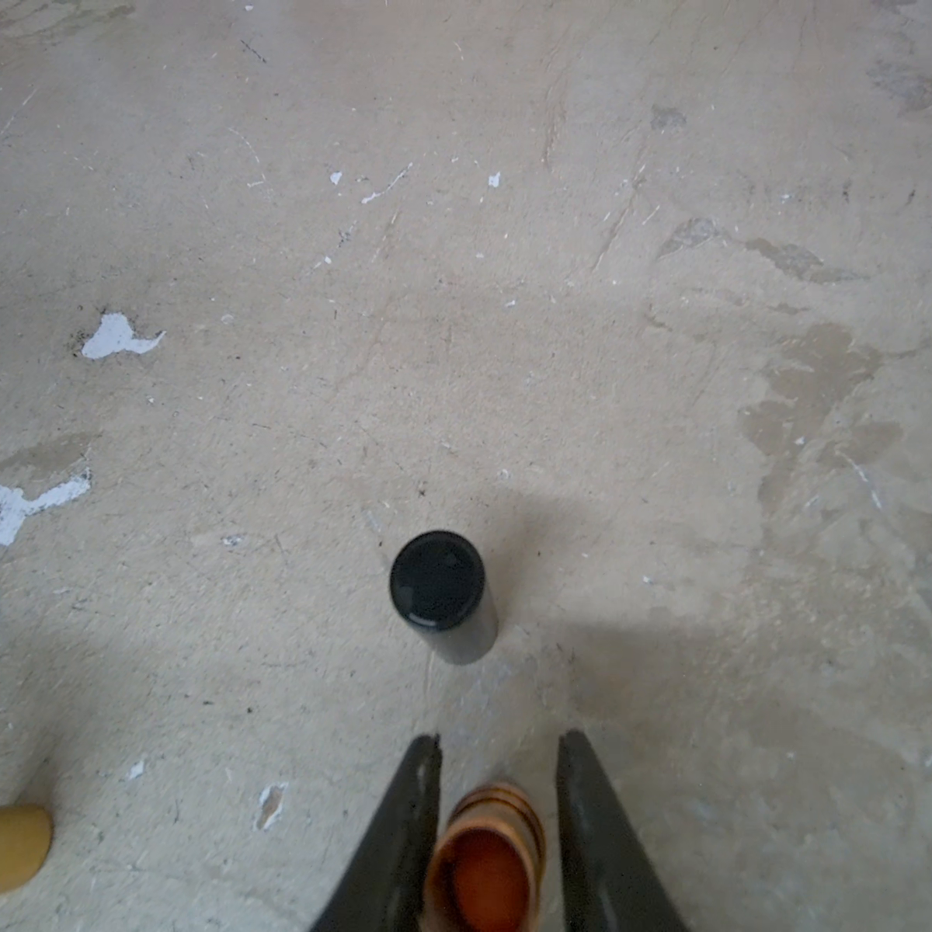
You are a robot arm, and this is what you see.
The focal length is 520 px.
Question for the scene: gripper goes 5cm ahead in its facing direction — is the black cap located at (443, 593) still beyond it? Return JSON. Answer: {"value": false}
left shift needed to align gripper with the black cap located at (443, 593)? Return JSON. Answer: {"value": true}
Euclidean distance, fingertips → the uncapped lipstick located at (486, 863)? Give it in cm. Return JSON. Answer: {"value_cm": 1.5}
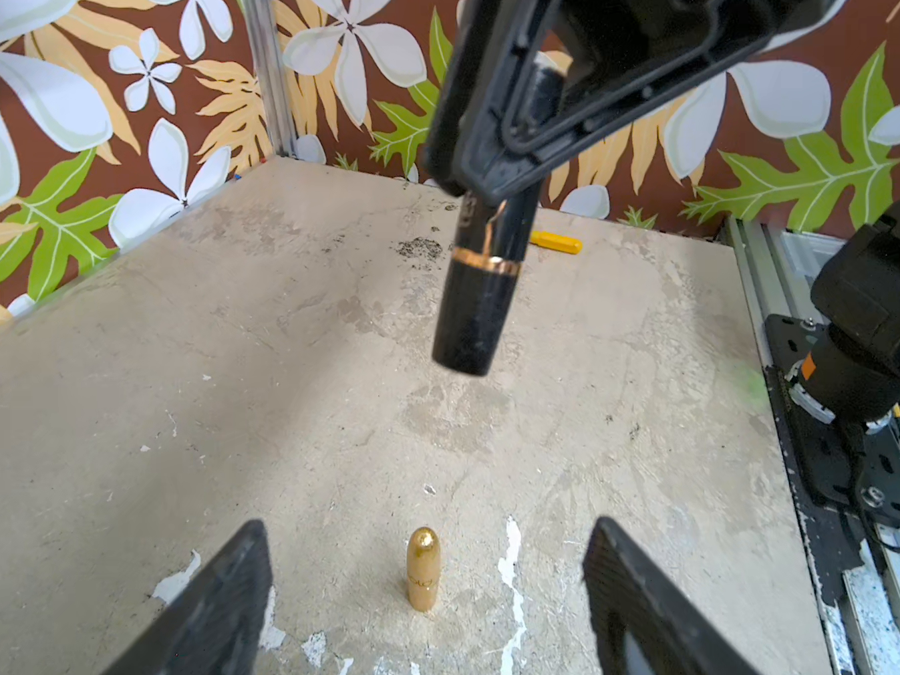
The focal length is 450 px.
Question for the scene: gripper goes 10cm ahead in its facing direction — is the lipstick tube located at (474, 312) still beyond it? Return JSON. Answer: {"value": false}
left shift needed to align gripper with the lipstick tube located at (474, 312)? Return JSON. Answer: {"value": false}
